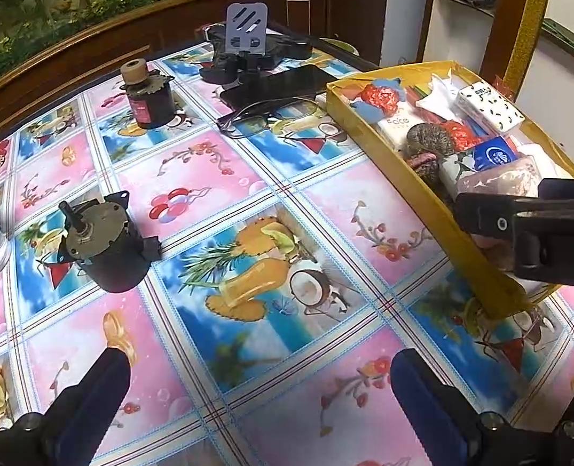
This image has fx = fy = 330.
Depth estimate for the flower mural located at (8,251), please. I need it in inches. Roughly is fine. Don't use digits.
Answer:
Not in view
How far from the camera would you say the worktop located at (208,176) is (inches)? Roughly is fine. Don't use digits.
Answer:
Thirteen inches
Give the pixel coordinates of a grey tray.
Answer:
Not visible
